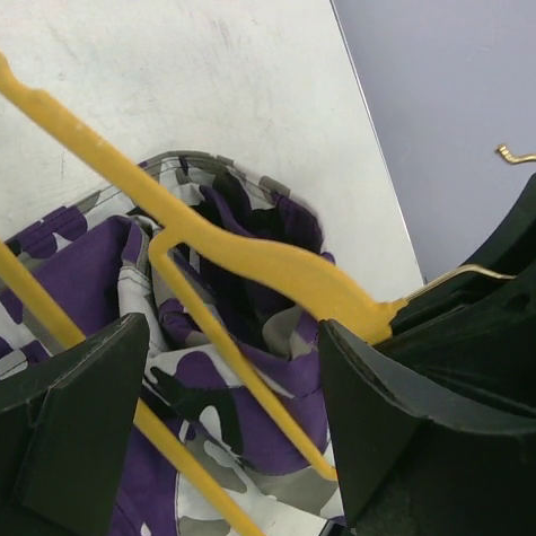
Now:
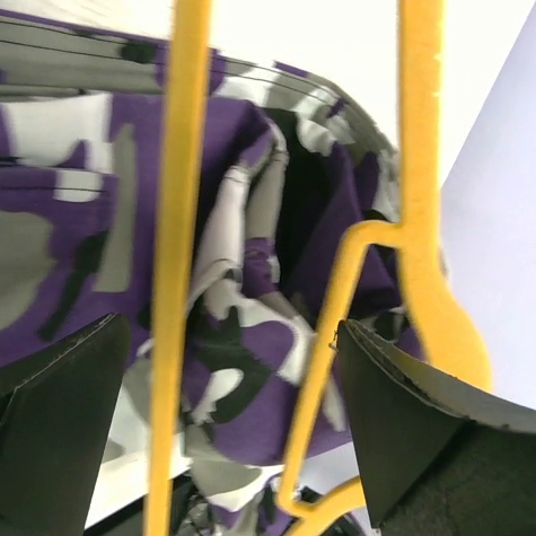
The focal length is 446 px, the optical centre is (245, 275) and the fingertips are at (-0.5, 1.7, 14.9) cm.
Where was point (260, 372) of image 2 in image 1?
[222, 396]
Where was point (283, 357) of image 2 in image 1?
[217, 373]
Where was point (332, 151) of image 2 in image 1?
[203, 194]
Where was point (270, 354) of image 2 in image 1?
[209, 378]
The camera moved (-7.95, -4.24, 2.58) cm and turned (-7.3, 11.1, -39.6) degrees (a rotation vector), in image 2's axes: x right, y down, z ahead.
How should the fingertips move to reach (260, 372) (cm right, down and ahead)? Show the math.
Match in image 1: (222, 396)
Lens distortion: small
Corrected for the turn = (222, 396) rotated by (7.3, -11.1, 39.6) degrees = (86, 273)
Parallax in x = 86 − 260 = -174 px
Pixels from centre = 86 − 245 = -159 px
Depth = (focal length × move right − pixels from centre × move ahead) / parallax = (446 × (-7.95) − (-159) × 2.58) / (-174) = (-3545.7 − (-410.22)) / (-174) = -3135.48 / (-174) = 18.0 cm
Right of the camera = (x − centre x) × depth / focal length = (260 − 245) × 18.0 / 446 = 0.6 cm
Down from the camera = (y − centre y) × depth / focal length = (372 − 275) × 18.0 / 446 = 3.9 cm
Offset = (right, down, depth) − fingertips = (0.6, 3.9, 18.0) − (-0.5, 1.7, 14.9) = (1.1, 2.2, 3.1) cm
Is that point where the fingertips would close? no
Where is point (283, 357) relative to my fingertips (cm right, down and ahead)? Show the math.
Match in image 1: (217, 373)
Lens distortion: small
Corrected for the turn = (217, 373) rotated by (7.3, -11.1, 39.6) degrees = (97, 251)
Parallax in x = 97 − 283 = -186 px
Pixels from centre = 97 − 245 = -148 px
Depth = (focal length × move right − pixels from centre × move ahead) / parallax = (446 × (-7.95) − (-148) × 2.58) / (-186) = (-3545.7 − (-381.84)) / (-186) = -3163.86 / (-186) = 17.0 cm
Right of the camera = (x − centre x) × depth / focal length = (283 − 245) × 17.0 / 446 = 1.4 cm
Down from the camera = (y − centre y) × depth / focal length = (357 − 275) × 17.0 / 446 = 3.1 cm
Offset = (right, down, depth) − fingertips = (1.4, 3.1, 17.0) − (-0.5, 1.7, 14.9) = (1.9, 1.4, 2.1) cm
Is that point where the fingertips would close? no
